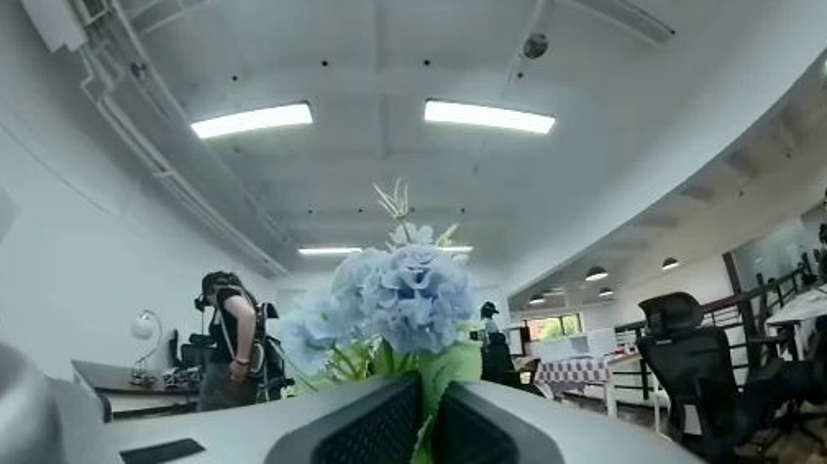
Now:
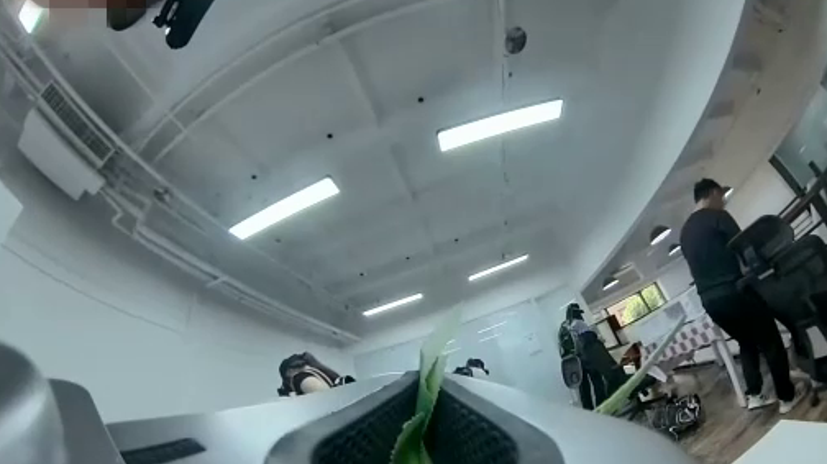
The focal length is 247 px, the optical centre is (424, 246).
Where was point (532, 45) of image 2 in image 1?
[550, 56]
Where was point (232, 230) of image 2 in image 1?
[194, 126]
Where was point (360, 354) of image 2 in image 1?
[285, 289]
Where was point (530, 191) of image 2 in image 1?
[496, 190]
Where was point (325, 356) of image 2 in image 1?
[250, 280]
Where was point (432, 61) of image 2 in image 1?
[451, 32]
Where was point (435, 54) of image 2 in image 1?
[457, 27]
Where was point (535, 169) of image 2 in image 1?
[508, 172]
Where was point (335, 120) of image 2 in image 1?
[336, 51]
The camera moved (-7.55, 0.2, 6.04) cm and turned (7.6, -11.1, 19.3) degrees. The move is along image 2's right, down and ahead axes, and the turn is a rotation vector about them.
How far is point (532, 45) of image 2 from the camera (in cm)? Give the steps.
In image 1: (550, 56)
Lens distortion: too large to triangulate
Depth ~ 209.6 cm
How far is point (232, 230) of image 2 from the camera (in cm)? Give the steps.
In image 1: (194, 126)
Lens distortion: too large to triangulate
Depth ~ 208.6 cm
